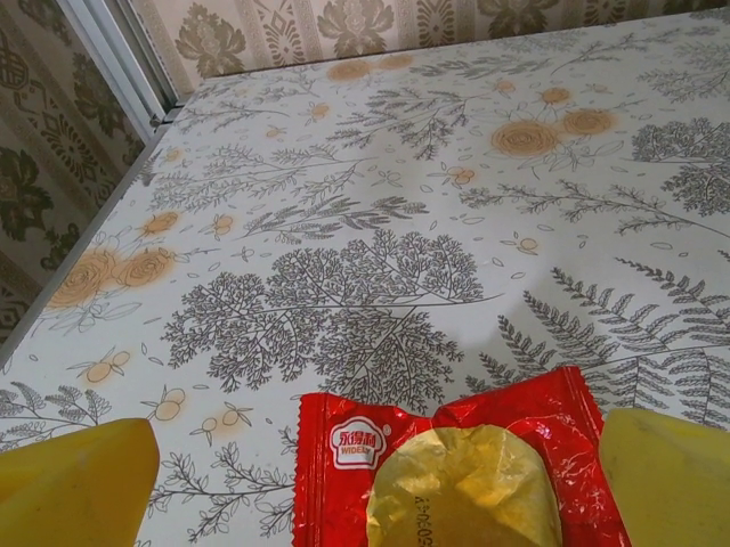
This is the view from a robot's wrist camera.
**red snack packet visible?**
Yes

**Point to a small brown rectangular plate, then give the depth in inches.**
I don't see the small brown rectangular plate anywhere in the frame.

